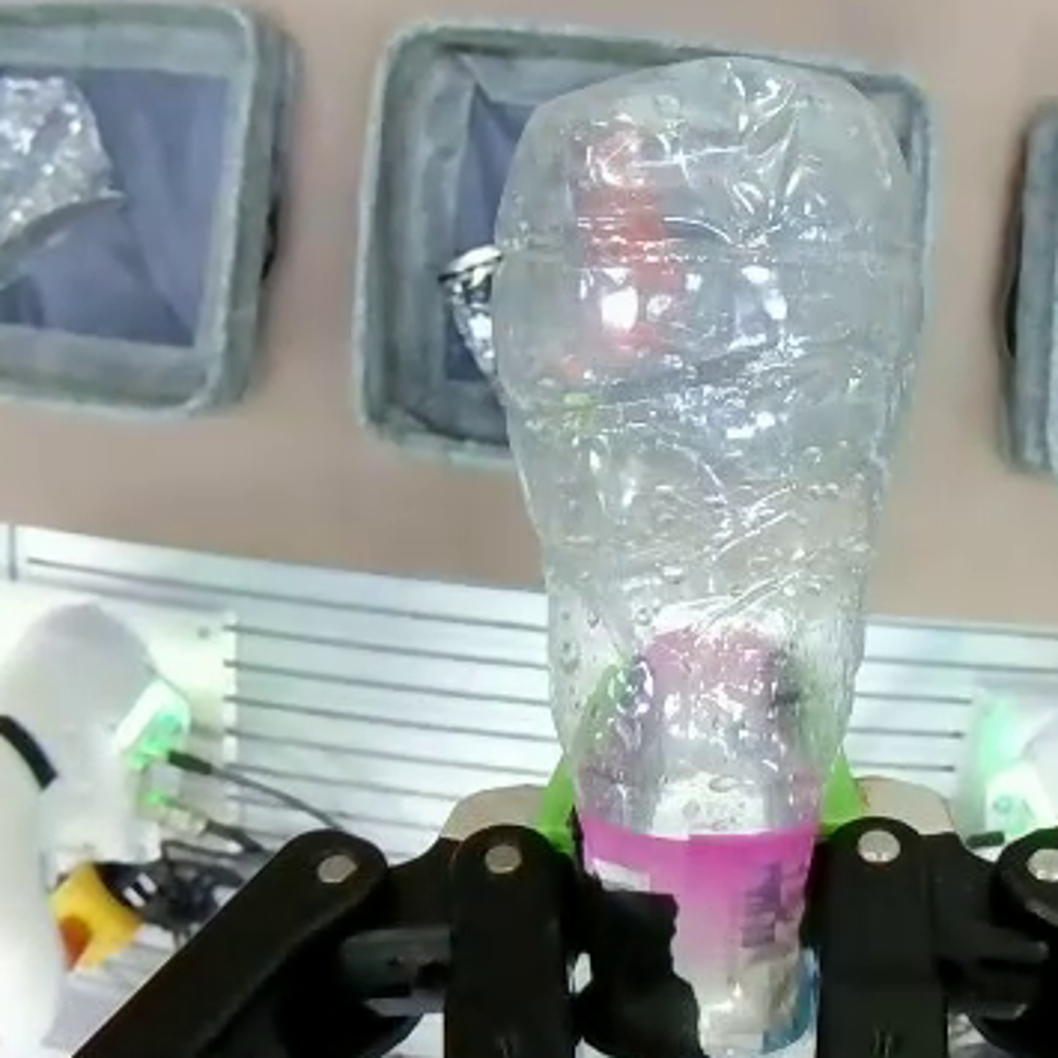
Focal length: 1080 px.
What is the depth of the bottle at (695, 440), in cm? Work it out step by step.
Real size ~ 8.5 cm
Edge pixels: (660, 890), (725, 58)
Size in pixels = sqrt((725 - 660)**2 + (890 - 58)**2) = 835 px
Depth = focal length * real size / size in pixels = 1080 * 8.5 / 835 = 11.0 cm
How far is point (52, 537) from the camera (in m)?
0.764
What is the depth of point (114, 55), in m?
0.559
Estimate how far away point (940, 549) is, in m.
0.642
